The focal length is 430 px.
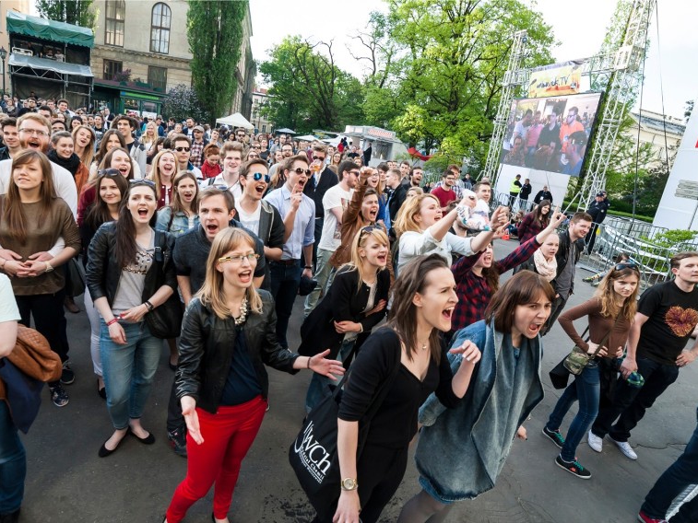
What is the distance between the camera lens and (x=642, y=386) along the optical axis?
3981 millimetres

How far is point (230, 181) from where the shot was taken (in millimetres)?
5091

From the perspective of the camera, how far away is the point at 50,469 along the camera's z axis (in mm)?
2883

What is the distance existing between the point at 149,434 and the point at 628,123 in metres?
27.8

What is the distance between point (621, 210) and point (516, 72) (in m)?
13.8

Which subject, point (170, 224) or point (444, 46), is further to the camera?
point (444, 46)

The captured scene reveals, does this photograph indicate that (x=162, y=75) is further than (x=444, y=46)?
Yes

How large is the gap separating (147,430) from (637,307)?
4330 millimetres

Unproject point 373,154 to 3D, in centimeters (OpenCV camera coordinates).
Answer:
(148, -652, 2610)

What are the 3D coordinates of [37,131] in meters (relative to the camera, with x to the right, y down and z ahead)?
(-3.26, -1.36, 4.35)

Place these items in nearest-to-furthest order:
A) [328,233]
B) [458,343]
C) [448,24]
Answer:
1. [458,343]
2. [328,233]
3. [448,24]

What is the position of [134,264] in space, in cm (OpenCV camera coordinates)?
(-153, 2, 298)

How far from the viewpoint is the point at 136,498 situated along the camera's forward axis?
2752 millimetres

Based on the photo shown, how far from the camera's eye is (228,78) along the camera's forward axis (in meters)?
33.6

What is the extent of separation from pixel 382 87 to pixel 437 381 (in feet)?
100.0

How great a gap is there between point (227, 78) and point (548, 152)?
2538 centimetres

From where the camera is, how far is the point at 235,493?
9.74 ft

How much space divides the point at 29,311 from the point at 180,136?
3140mm

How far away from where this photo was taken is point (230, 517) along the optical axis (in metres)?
2.76

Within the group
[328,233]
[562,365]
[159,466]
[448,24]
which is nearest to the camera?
[159,466]

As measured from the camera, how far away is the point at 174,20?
3712 cm

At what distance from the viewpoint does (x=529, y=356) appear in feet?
7.88

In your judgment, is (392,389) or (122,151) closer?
(392,389)
